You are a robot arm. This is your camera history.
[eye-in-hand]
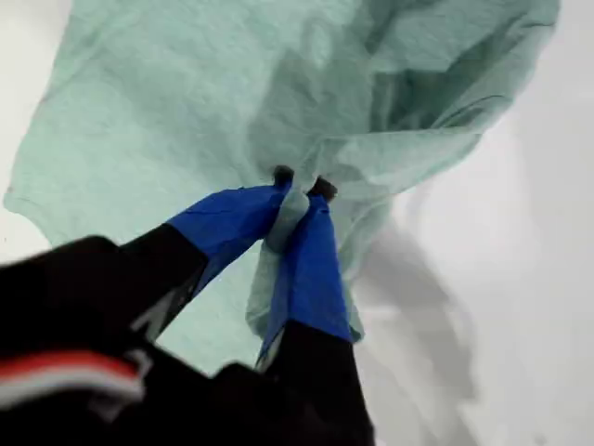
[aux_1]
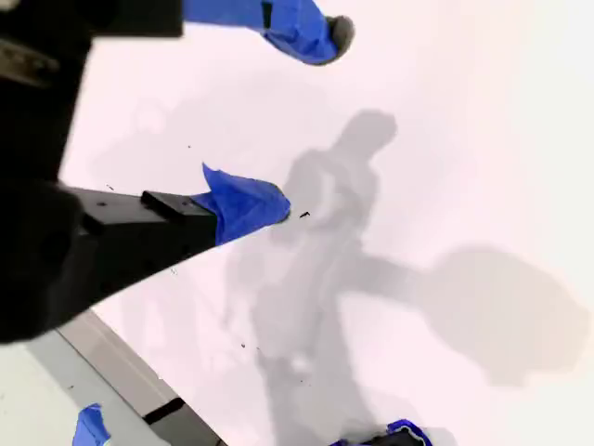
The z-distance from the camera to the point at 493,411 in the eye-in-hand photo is 23.2cm.
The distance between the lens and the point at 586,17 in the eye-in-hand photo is 16.4cm.
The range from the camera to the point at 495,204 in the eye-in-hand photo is 19.8cm.
